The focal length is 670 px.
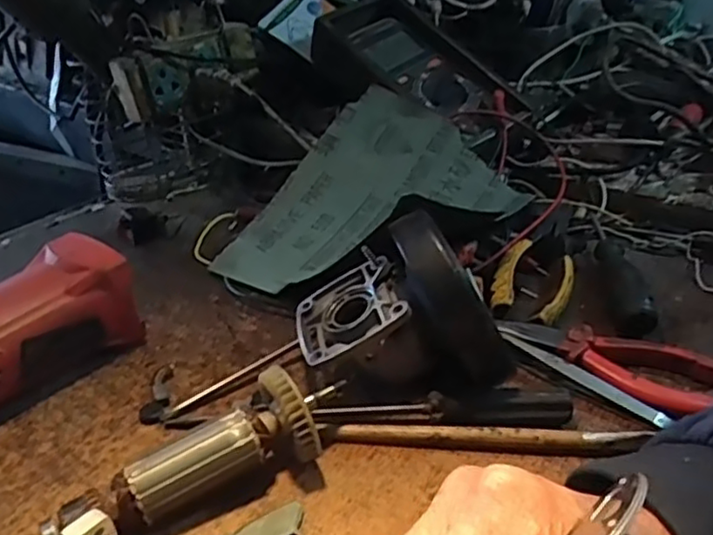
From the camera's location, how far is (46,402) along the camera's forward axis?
0.40m

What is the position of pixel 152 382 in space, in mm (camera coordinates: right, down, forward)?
(-123, 69, 404)

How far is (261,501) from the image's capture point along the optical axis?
32.8 centimetres

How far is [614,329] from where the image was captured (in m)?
0.44

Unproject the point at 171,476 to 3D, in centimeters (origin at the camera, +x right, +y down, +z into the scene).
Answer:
(-8.4, 9.5, 30.6)

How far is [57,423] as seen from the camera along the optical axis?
0.38m

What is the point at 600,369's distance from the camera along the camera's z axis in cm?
38.9

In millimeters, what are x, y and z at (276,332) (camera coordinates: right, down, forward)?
(-53, 43, 450)

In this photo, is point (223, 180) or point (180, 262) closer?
point (180, 262)

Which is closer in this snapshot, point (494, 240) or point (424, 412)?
point (424, 412)

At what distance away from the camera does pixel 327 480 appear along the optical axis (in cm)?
33.9

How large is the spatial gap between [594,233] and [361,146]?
208 millimetres

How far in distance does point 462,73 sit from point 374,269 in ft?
1.09

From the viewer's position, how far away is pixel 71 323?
397 mm

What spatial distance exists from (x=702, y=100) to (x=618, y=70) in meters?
0.11

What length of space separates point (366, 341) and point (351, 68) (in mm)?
384

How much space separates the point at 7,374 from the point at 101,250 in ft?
0.29

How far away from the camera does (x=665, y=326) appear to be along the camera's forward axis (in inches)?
17.47

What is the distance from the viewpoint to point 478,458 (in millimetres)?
349

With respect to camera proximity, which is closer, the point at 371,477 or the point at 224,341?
the point at 371,477

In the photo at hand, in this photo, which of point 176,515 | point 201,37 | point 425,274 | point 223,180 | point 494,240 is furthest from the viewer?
point 223,180

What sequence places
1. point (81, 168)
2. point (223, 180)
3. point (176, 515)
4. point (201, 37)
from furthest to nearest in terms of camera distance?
point (81, 168) > point (223, 180) > point (201, 37) > point (176, 515)

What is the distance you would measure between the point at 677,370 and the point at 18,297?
0.39 m
